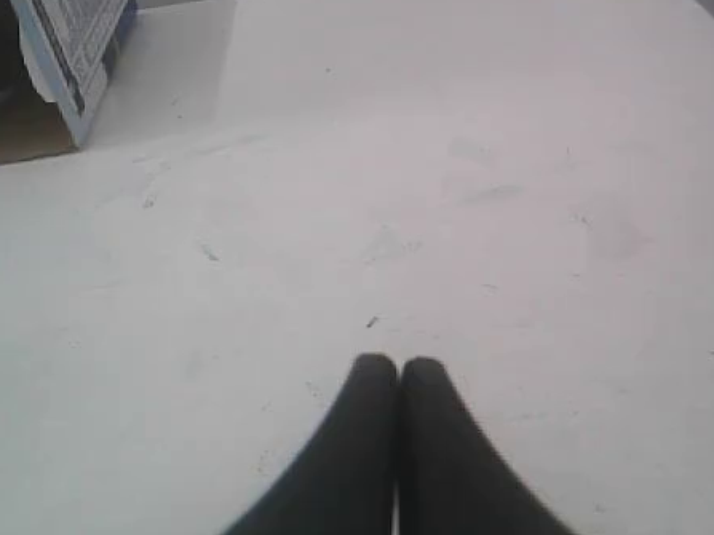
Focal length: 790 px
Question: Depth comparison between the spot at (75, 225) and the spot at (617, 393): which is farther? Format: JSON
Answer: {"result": "spot at (75, 225)"}

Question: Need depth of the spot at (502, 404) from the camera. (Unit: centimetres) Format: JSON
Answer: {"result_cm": 29.8}

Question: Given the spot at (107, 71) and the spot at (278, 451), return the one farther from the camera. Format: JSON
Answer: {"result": "spot at (107, 71)"}

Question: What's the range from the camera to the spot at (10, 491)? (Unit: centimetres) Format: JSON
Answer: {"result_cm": 31.9}

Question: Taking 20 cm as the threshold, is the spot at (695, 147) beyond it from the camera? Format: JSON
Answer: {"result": true}

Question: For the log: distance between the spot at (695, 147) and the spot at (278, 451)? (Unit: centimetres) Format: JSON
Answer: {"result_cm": 25.5}

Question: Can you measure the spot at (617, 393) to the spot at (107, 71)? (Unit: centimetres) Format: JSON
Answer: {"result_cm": 43.7}

